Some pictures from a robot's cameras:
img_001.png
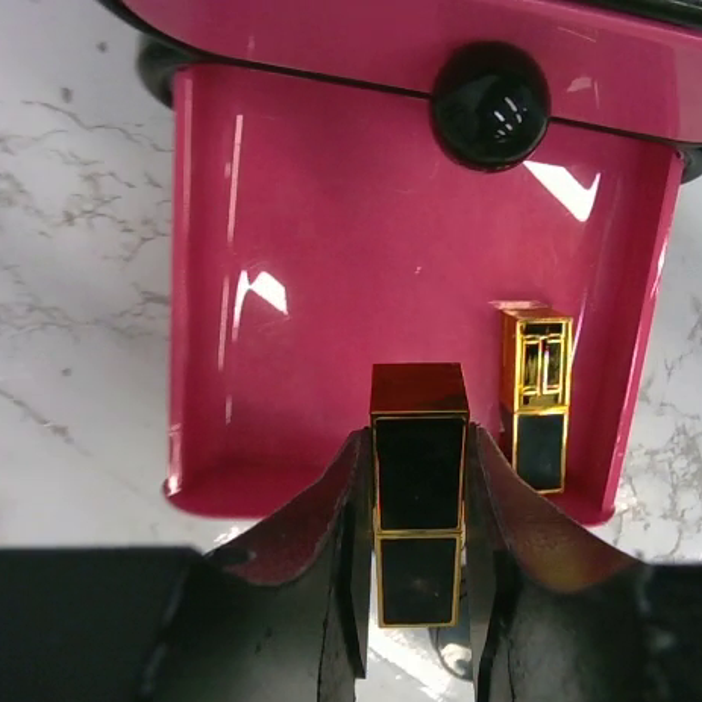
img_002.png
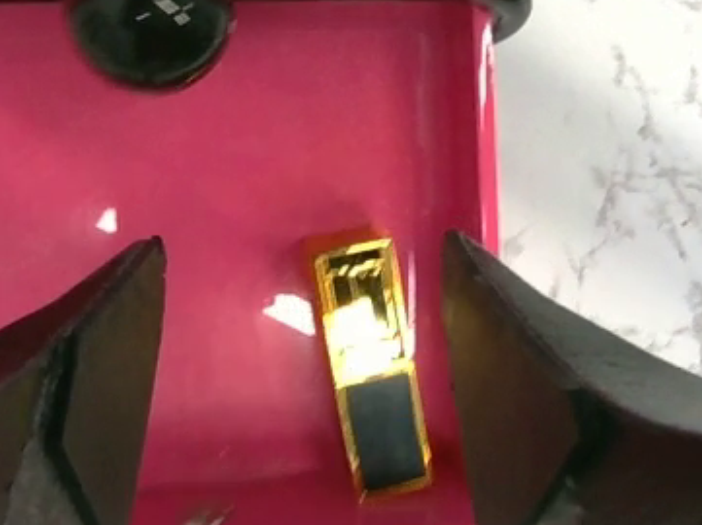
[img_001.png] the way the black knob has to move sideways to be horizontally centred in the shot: left.
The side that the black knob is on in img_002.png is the left.
